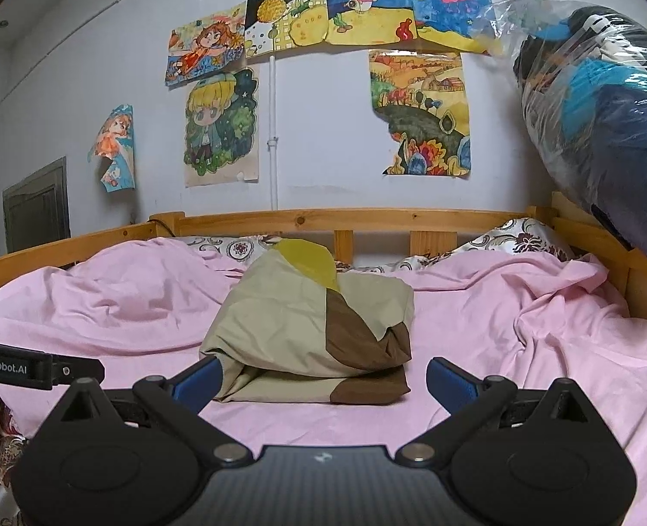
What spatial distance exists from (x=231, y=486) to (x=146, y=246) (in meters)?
0.696

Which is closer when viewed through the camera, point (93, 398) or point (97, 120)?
point (93, 398)

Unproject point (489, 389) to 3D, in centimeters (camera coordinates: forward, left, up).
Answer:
(7.9, -4.9, -3.7)

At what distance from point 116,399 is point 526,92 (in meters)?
0.822

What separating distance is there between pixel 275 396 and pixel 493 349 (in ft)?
1.038

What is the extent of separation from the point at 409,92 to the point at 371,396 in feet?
2.503

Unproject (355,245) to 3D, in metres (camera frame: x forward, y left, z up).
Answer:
(0.829, -0.083, 0.047)

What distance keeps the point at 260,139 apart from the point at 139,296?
1.910 ft

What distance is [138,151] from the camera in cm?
96.6

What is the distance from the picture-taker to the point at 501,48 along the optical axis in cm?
63.2

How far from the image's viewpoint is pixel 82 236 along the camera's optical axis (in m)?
0.604

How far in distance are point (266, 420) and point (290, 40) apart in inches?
37.29

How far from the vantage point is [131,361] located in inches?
15.60

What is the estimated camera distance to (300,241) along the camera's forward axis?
2.056 feet

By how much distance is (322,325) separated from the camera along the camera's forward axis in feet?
1.258

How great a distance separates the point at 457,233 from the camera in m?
0.751

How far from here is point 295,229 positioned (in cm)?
83.0

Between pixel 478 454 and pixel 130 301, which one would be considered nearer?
pixel 478 454

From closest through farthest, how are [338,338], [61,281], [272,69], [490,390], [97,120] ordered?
[490,390]
[338,338]
[61,281]
[272,69]
[97,120]

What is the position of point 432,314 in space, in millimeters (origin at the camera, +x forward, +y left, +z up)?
(516, -184, -85)

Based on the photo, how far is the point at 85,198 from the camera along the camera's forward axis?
3.522 feet

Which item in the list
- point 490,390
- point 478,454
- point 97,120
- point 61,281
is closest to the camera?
point 478,454

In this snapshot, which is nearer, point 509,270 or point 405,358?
point 405,358
